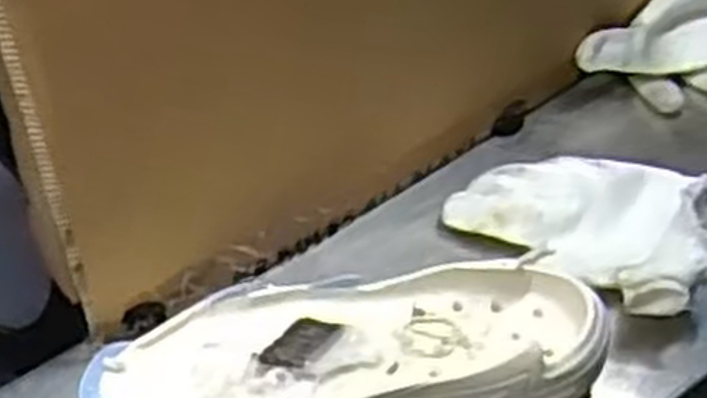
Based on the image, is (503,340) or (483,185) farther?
(483,185)

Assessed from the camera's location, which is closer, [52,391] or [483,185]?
[52,391]

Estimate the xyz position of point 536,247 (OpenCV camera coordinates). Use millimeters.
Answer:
(112, 30, 721)

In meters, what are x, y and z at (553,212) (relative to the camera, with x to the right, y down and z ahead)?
(0.124, 0.009, 0.731)

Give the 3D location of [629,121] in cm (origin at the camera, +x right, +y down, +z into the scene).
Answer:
(19.8, -5.6, 85.1)

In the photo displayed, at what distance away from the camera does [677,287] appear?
67.6 centimetres

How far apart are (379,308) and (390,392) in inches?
2.18

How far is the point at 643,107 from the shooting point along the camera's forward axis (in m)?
0.851

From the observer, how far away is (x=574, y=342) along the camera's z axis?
0.661 metres

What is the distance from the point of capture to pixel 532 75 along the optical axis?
811 mm

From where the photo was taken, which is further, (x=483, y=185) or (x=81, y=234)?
(x=483, y=185)

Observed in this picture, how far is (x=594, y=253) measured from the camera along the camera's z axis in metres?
0.730

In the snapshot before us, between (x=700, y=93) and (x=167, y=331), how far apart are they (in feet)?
1.390

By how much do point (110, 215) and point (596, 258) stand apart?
29.7 centimetres

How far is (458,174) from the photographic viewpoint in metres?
0.779

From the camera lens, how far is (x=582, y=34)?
2.676 feet

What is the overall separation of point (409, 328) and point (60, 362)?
0.678ft

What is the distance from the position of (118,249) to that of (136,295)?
29mm

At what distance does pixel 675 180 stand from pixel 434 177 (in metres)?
0.154

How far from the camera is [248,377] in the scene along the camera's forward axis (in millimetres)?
652

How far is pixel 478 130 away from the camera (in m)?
0.805
